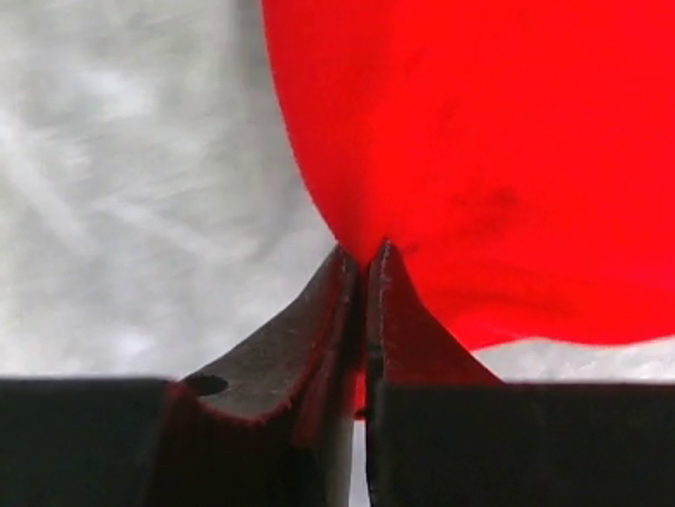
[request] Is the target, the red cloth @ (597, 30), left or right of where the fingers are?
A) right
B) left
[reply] A)
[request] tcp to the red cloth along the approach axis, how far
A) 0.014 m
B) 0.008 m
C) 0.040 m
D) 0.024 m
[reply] C)
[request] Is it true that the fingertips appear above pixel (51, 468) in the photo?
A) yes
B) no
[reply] A)
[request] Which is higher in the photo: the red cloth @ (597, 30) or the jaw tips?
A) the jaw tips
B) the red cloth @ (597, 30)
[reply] B)
